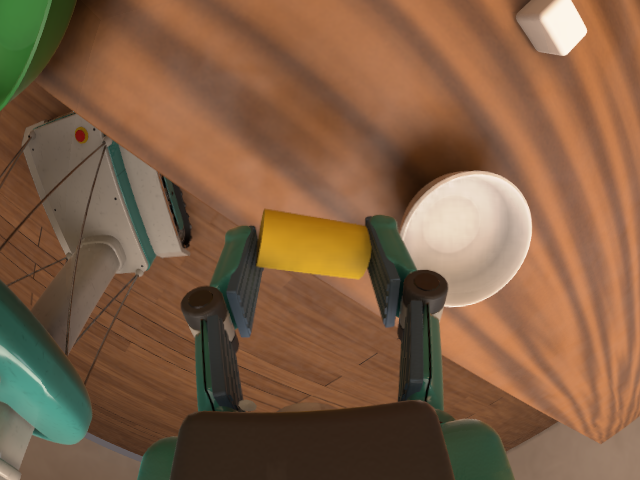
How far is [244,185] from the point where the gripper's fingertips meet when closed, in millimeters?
84

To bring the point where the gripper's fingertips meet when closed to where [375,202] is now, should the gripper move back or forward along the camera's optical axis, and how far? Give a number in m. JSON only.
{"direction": "forward", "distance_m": 0.069}

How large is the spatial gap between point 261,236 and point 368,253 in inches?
1.70

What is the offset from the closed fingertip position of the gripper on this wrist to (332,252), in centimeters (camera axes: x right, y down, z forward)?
(0.8, -0.4, -0.9)

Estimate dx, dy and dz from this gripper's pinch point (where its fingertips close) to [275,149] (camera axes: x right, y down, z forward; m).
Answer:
(-0.023, -0.061, 0.047)

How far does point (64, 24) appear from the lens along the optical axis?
10.3 centimetres

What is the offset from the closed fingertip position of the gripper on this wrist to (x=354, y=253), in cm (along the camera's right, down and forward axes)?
(1.7, -0.3, -0.7)

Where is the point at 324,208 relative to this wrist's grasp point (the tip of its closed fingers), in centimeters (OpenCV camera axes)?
(0.6, -2.9, 7.0)

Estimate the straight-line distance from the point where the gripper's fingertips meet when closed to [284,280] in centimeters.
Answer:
111.8

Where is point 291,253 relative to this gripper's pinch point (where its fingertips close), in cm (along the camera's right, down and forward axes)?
(-0.8, -0.4, -1.3)

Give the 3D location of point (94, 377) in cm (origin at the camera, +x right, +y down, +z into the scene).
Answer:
(-149.3, 91.0, 165.4)

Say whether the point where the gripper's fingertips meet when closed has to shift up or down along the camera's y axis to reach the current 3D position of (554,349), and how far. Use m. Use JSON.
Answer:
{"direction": "down", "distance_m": 0.135}

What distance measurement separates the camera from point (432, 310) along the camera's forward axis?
0.097m

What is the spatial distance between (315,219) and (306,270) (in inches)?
0.82

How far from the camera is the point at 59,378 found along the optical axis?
347mm

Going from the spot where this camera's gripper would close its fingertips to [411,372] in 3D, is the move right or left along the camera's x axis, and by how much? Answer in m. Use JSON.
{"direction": "right", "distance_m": 0.026}

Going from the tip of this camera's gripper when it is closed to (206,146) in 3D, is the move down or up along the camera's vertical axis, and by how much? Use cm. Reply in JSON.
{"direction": "up", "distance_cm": 6.4}

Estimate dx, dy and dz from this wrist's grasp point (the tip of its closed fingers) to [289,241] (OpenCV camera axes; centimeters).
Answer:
(-0.9, -0.8, -1.4)

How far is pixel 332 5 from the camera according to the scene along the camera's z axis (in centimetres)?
13.9

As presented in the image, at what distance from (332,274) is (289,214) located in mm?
30
